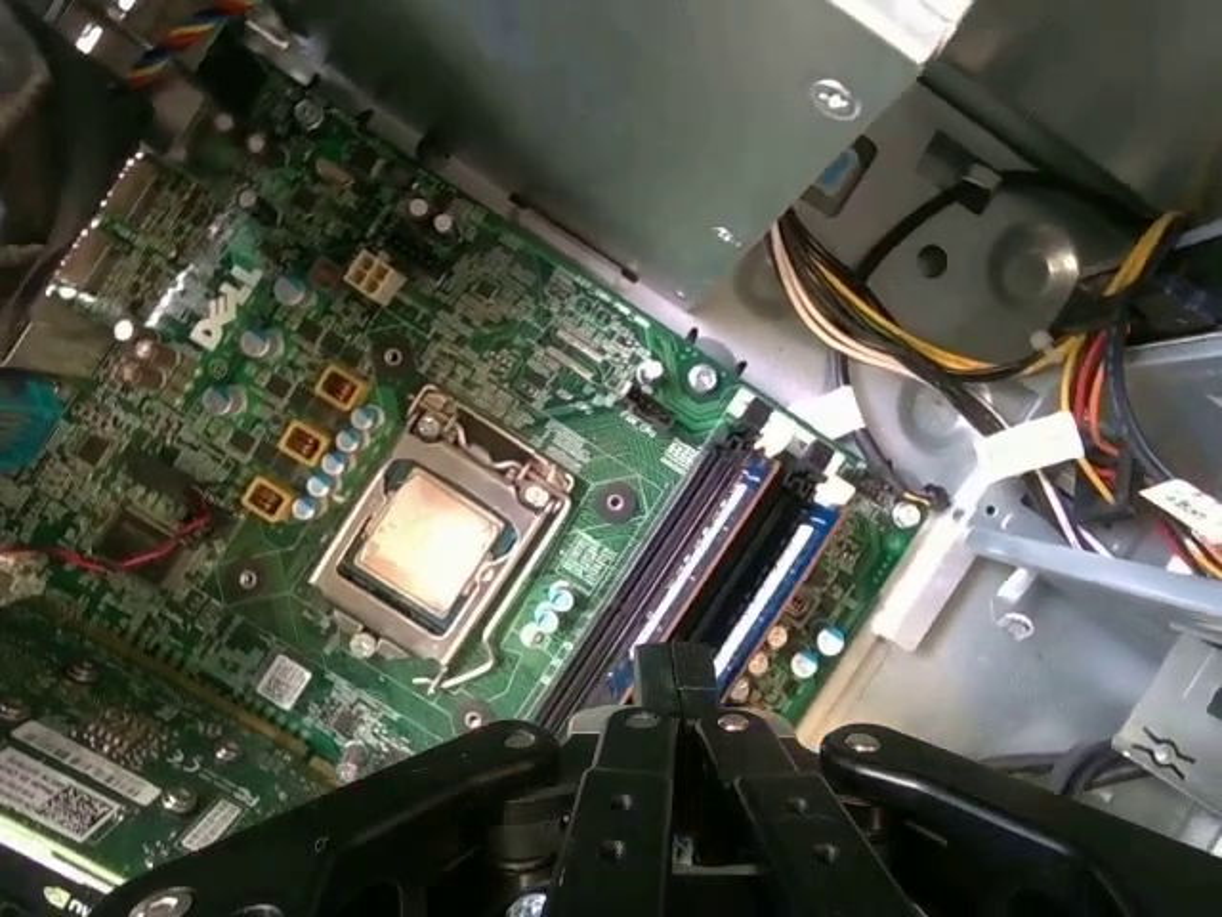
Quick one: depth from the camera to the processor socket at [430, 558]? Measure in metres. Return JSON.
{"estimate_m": 0.210}

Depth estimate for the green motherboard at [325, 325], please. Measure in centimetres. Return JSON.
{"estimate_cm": 21.0}

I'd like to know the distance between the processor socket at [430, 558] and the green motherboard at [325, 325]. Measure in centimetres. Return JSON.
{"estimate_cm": 7.1}

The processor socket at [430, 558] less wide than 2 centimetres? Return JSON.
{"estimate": false}

